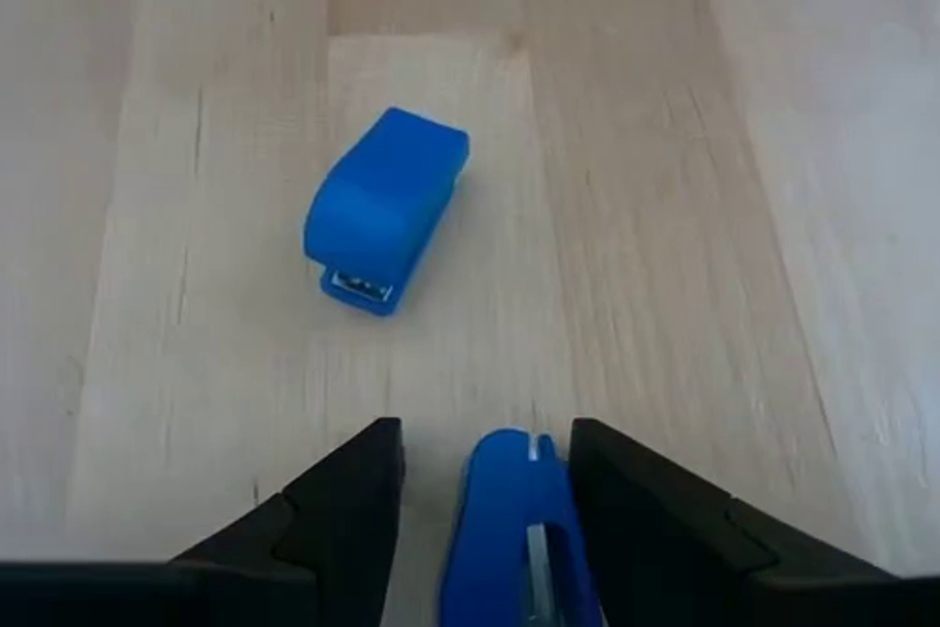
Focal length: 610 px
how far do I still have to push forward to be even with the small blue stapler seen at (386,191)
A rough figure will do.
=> That'd be 1cm.
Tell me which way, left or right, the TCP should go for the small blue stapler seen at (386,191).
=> Left.
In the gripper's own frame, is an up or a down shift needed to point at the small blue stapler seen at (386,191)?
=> It's up.
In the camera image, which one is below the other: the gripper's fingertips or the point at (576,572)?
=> The point at (576,572) appears below the gripper's fingertips in the camera image.
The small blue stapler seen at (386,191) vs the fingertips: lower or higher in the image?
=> In the image, the small blue stapler seen at (386,191) appears higher than the fingertips.
